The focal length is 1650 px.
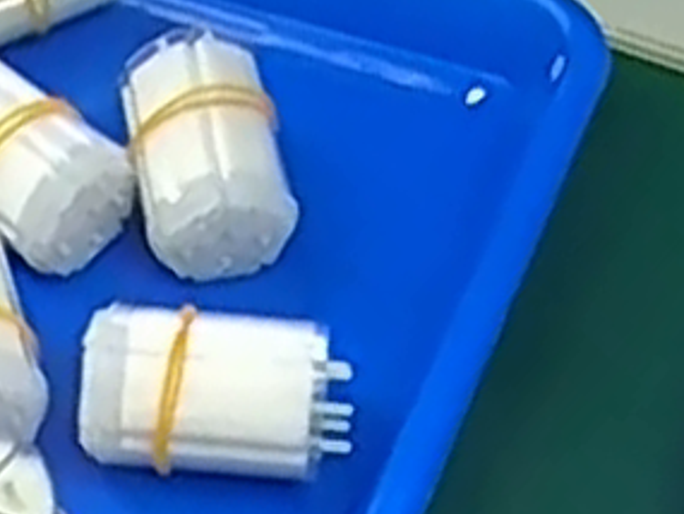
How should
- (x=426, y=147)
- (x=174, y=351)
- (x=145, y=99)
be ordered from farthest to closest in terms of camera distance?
(x=426, y=147) → (x=145, y=99) → (x=174, y=351)

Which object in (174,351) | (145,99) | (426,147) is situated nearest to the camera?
(174,351)

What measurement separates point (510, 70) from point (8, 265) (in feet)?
0.53

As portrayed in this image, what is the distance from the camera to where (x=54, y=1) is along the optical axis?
0.49m

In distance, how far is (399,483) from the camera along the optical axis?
1.262ft

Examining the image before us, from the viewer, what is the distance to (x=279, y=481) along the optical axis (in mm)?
405

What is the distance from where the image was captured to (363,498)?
15.34 inches

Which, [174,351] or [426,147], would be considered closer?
[174,351]

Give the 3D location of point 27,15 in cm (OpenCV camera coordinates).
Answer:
(-9.3, -7.2, 48.7)

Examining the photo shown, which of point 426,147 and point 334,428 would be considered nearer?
point 334,428

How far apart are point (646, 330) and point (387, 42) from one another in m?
0.12

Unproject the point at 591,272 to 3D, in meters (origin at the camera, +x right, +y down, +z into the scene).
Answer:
(0.068, 0.004, 0.461)

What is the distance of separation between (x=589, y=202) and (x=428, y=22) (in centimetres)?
7.2

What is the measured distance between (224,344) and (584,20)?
0.506 feet

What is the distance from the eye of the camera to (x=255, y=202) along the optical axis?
0.43 m

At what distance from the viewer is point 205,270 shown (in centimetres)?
44.4

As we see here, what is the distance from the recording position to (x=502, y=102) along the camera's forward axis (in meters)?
0.49

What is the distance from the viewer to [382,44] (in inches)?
19.72

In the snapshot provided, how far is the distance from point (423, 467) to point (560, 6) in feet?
0.51

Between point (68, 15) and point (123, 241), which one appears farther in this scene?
point (68, 15)

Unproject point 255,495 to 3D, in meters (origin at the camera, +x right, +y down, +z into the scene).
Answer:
(-0.021, 0.059, 0.406)

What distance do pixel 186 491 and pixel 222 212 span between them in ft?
0.24

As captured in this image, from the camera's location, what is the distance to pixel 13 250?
17.11 inches
